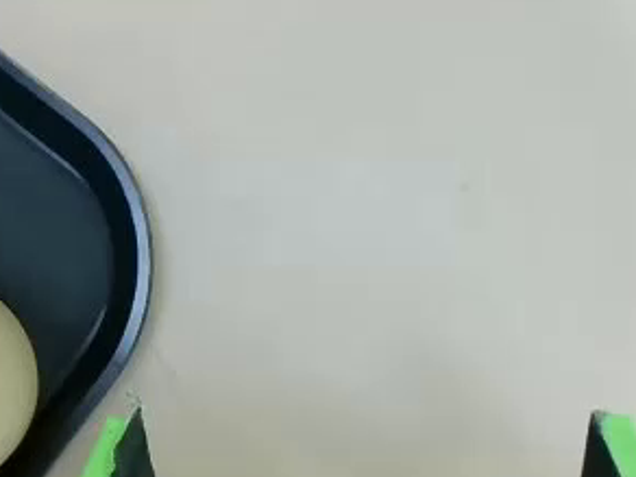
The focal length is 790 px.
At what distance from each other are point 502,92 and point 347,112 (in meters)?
0.055

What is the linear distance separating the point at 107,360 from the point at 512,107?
0.158 m

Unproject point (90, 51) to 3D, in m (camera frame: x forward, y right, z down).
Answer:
(0.255, -0.077, -0.063)

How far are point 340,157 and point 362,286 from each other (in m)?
0.043

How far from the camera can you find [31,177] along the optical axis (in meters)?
0.244

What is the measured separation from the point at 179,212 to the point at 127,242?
21 millimetres

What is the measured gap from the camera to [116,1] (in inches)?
10.14

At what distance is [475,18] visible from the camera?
26.8 cm

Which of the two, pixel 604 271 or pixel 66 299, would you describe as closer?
pixel 66 299

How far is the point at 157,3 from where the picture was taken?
25.9 centimetres

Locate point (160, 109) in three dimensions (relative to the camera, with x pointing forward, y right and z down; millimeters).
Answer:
(254, -52, -42)

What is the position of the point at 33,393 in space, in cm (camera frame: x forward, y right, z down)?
(23.3, -8.9, 4.8)

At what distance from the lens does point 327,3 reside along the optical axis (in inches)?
10.37

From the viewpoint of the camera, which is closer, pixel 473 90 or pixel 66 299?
pixel 66 299

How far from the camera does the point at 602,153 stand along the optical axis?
10.46 inches

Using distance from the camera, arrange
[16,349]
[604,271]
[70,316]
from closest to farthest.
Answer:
[16,349] < [70,316] < [604,271]

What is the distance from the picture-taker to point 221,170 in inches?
9.97

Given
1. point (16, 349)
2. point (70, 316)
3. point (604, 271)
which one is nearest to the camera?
point (16, 349)

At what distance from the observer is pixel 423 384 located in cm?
25.0

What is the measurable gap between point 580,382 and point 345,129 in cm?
11.7

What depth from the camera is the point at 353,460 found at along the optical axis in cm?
24.5

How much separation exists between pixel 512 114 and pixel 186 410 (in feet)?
0.483
